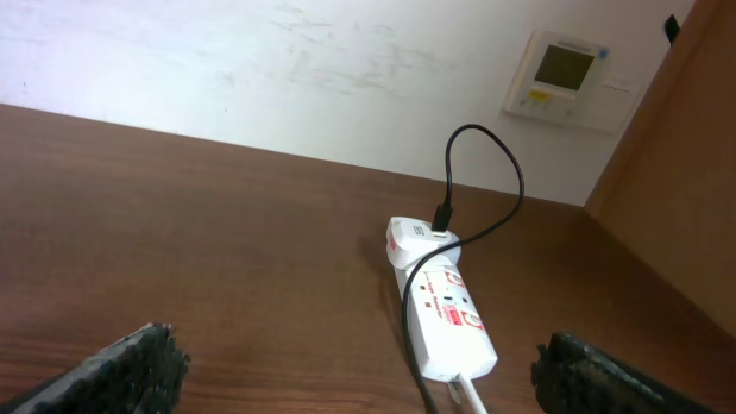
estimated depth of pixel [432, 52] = 22in.
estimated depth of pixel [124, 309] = 11in.
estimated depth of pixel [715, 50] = 22in.
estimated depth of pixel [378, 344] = 13in.
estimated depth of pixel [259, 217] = 17in.
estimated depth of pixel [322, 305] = 14in.
